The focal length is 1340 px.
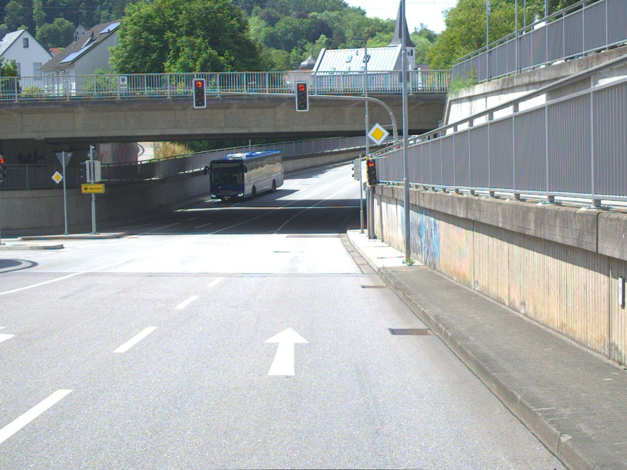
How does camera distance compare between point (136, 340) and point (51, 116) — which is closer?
point (136, 340)

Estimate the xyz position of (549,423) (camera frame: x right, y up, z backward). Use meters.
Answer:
(1.54, -1.22, -8.75)

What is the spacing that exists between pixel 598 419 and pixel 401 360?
15.8ft

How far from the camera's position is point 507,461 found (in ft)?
26.2

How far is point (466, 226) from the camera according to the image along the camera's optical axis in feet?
79.4

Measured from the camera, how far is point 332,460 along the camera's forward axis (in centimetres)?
801

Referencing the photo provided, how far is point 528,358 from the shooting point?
12224 millimetres

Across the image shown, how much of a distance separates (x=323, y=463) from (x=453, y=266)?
19.0 metres

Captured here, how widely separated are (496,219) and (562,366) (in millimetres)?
7829

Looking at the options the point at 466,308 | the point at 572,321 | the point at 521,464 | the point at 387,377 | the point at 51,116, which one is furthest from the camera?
the point at 51,116

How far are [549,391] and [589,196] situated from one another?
11.8ft

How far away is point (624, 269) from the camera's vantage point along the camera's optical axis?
11376 millimetres

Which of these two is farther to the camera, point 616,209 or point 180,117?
point 180,117

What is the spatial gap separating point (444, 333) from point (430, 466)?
8.39 metres

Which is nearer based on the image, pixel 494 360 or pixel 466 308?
pixel 494 360

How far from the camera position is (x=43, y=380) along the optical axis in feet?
38.3

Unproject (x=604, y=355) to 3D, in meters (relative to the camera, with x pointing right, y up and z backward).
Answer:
(2.64, -1.09, -12.20)

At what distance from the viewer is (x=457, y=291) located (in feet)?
70.1

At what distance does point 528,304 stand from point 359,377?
18.0 feet

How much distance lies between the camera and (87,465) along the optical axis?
793 cm

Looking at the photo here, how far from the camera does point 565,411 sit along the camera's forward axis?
909cm

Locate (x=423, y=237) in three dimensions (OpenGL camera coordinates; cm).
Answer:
(288, -7, -3500)

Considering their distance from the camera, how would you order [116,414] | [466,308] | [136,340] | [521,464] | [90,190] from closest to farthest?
[521,464] < [116,414] < [136,340] < [466,308] < [90,190]
